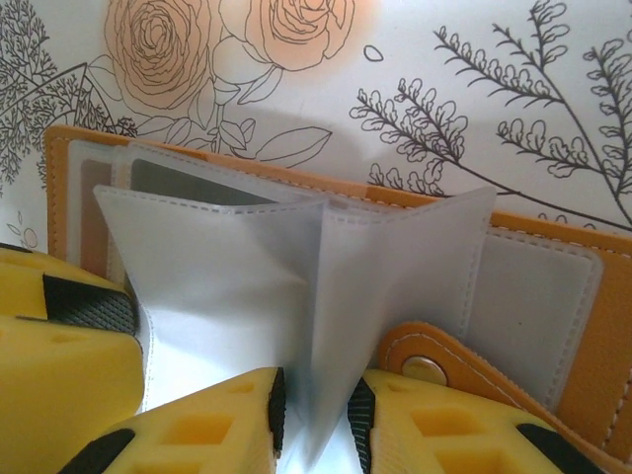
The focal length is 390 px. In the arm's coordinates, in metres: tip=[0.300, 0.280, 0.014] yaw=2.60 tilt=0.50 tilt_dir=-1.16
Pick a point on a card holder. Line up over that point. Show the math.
Card holder: pixel (592, 327)
Going straight down, the gripper lands at: (323, 383)
Gap right in the picture ≈ 0.053 m
Gap up in the picture ≈ 0.022 m
Picture right, in the arm's axes = (cos(yaw), sin(yaw)) = (cos(2.60), sin(2.60)) = (-0.857, 0.516)
Picture up, in the arm's axes = (-sin(yaw), cos(yaw)) = (-0.516, -0.857)
Move = gap right × picture right + gap up × picture up = 0.053 × (-0.857, 0.516) + 0.022 × (-0.516, -0.857) = (-0.057, 0.008) m
Goal = tip + move = (0.300, 0.280) + (-0.057, 0.008) = (0.243, 0.288) m
Length of the move = √((-0.057)² + 0.008²) = 0.058 m
Lined up to begin with (within 0.02 m)? 0.058 ≥ 0.02, so no
